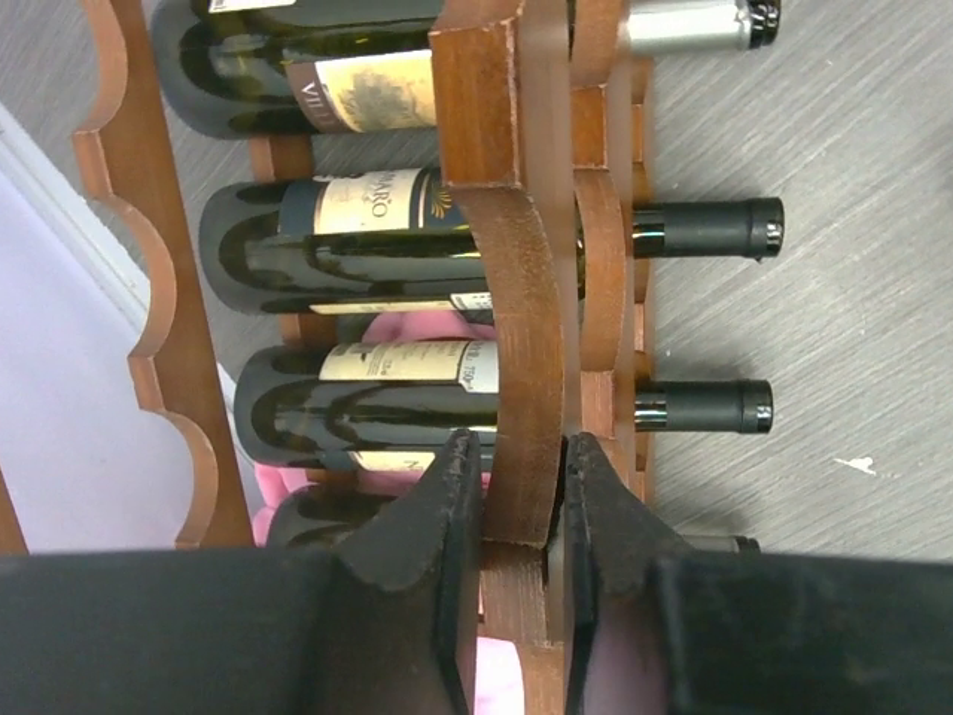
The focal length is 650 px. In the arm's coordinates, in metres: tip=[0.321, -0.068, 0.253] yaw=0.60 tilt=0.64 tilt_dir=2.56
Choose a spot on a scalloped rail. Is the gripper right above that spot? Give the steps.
Scalloped rail: at (122, 148)
Spot straight below the gripper: (589, 341)
Error right in the image ~ -0.202 m
Error up in the image ~ 0.069 m
Image right, in the arm's axes = (cos(yaw), sin(yaw)) = (cos(0.60), sin(0.60)) = (0.825, 0.565)
Image up, in the arm's axes = (-sin(yaw), cos(yaw)) = (-0.565, 0.825)
Move = error right * image right + error up * image up = -0.202 * (0.825, 0.565) + 0.069 * (-0.565, 0.825) = (-0.206, -0.057) m
New position = tip + move = (0.321, -0.068) + (-0.206, -0.057) = (0.115, -0.125) m
Distance to move = sqrt((-0.206)**2 + (-0.057)**2) = 0.214 m
Lined up (within 0.02 m)? 0.214 >= 0.02, so no
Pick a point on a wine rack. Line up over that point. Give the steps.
Wine rack: at (544, 122)
Spot straight below the gripper: (589, 341)
Error right in the image ~ 0.009 m, after correcting for the viewing angle (in raw pixels, the point is left of the landing spot)
Error up in the image ~ 0.068 m
Image right, in the arm's axes = (cos(yaw), sin(yaw)) = (cos(0.60), sin(0.60)) = (0.825, 0.565)
Image up, in the arm's axes = (-sin(yaw), cos(yaw)) = (-0.565, 0.825)
Move = error right * image right + error up * image up = 0.009 * (0.825, 0.565) + 0.068 * (-0.565, 0.825) = (-0.031, 0.061) m
New position = tip + move = (0.321, -0.068) + (-0.031, 0.061) = (0.290, -0.007) m
Distance to move = sqrt((-0.031)**2 + 0.061**2) = 0.068 m
Lined up already (within 0.02 m)? 0.068 >= 0.02, so no
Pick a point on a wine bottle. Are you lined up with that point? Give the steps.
Wine bottle: at (276, 66)
Spot straight below the gripper: (589, 341)
Error right in the image ~ -0.157 m
Error up in the image ~ 0.106 m
Image right, in the arm's axes = (cos(yaw), sin(yaw)) = (cos(0.60), sin(0.60)) = (0.825, 0.565)
Image up, in the arm's axes = (-sin(yaw), cos(yaw)) = (-0.565, 0.825)
Move = error right * image right + error up * image up = -0.157 * (0.825, 0.565) + 0.106 * (-0.565, 0.825) = (-0.189, -0.001) m
New position = tip + move = (0.321, -0.068) + (-0.189, -0.001) = (0.132, -0.069) m
Distance to move = sqrt((-0.189)**2 + (-0.001)**2) = 0.189 m
Lined up (within 0.02 m)? 0.189 >= 0.02, so no
